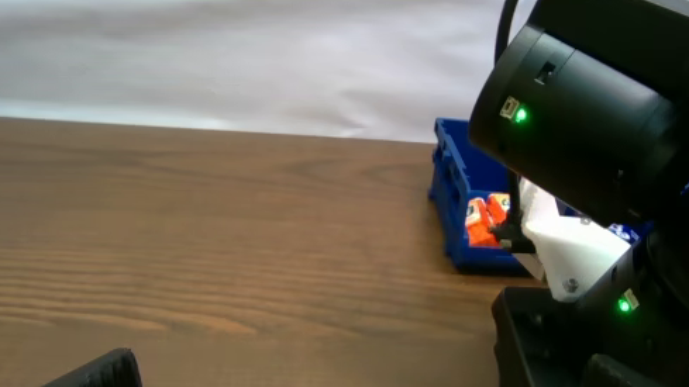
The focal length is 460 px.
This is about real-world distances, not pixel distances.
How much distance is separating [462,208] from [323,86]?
0.276 metres

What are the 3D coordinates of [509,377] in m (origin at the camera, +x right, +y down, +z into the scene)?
(0.070, 0.078, 0.188)

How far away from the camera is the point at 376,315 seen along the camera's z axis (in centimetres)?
33.7

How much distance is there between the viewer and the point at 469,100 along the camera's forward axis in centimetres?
58.0

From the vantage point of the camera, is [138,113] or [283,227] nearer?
[283,227]

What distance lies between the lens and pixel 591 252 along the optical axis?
0.204m

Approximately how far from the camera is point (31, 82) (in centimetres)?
57.2

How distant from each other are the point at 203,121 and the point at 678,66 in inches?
21.57

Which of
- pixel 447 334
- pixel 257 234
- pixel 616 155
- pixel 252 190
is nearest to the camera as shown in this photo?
pixel 616 155

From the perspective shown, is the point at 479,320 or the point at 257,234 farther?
the point at 257,234

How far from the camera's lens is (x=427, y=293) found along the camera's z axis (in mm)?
361

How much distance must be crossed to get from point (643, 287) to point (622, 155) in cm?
5.2

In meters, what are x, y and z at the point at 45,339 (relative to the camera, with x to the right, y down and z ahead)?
(-0.197, 0.097, 0.298)

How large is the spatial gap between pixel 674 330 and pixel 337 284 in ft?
0.825

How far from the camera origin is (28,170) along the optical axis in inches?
19.13

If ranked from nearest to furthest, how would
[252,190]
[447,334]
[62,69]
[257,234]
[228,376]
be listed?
[228,376] < [447,334] < [257,234] < [252,190] < [62,69]

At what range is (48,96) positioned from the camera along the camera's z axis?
58.1 centimetres

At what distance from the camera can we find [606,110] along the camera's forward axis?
13.2 centimetres

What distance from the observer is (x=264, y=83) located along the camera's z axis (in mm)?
572

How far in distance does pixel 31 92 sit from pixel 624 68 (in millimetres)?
656

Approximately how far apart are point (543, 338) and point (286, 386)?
6.30 inches

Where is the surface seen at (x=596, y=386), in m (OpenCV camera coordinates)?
(0.048, 0.037, 0.085)
